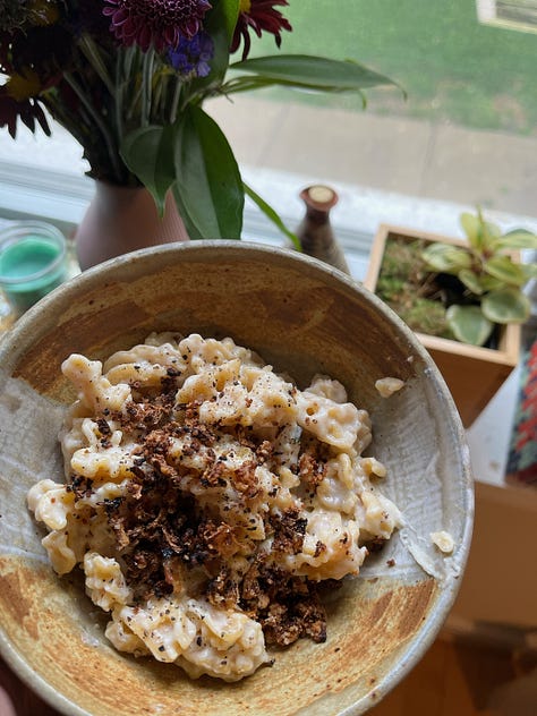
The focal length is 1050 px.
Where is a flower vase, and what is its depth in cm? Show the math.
Position in the image: (125, 223)
Endpoints: (75, 236), (178, 212)
Size in the image = √((178 − 75)² + (236 − 212)²) = 106 px
Physical size ≈ 8.7 cm
Distance = focal length × physical size / size in the image = 1050 × 8.7 / 106 = 86.2 cm
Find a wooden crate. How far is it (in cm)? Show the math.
Position in the image: (457, 356)
Endpoints: (380, 227), (493, 394)
Size in the image = √((493 − 380)² + (394 − 227)²) = 202 px
Physical size ≈ 18.1 cm
Distance = focal length × physical size / size in the image = 1050 × 18.1 / 202 = 94.1 cm
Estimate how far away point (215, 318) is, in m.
0.791
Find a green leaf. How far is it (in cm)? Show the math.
Position in the image: (313, 73)
Endpoints: (231, 65), (395, 83)
Size in the image = √((395 − 231)² + (83 − 65)²) = 165 px
Physical size ≈ 13.5 cm
Distance = focal length × physical size / size in the image = 1050 × 13.5 / 165 = 85.9 cm
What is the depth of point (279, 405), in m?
0.722
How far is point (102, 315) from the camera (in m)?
0.758
